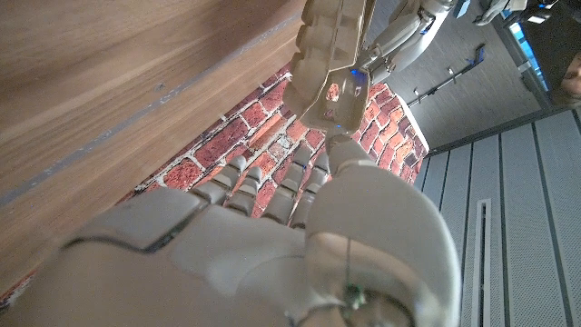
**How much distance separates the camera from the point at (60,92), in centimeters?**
Approx. 17.1 centimeters.

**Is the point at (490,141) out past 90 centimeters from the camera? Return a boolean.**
True

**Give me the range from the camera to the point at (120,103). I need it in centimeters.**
Approx. 23.7 centimeters.

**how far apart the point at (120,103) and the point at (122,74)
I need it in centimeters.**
Approx. 4.3 centimeters.

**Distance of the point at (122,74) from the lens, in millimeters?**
Approx. 208 millimeters.

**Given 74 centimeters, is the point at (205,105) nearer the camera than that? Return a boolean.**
True

